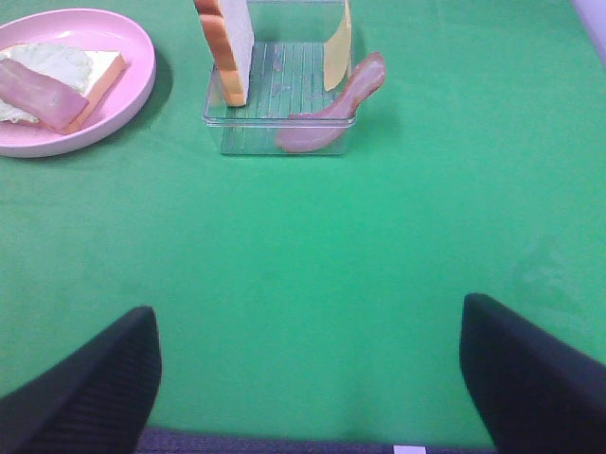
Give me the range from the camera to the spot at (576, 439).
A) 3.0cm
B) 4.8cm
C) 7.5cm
C
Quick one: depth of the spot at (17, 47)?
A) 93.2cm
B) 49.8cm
B
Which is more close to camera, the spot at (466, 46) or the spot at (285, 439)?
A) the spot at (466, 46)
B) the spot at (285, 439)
B
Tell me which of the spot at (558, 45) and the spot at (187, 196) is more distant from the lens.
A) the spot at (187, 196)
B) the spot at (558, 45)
B
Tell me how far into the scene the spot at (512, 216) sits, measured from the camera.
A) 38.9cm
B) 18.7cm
A
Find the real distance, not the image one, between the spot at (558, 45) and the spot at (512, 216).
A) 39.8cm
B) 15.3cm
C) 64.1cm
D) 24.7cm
D
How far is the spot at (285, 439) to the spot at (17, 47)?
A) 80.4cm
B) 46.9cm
B
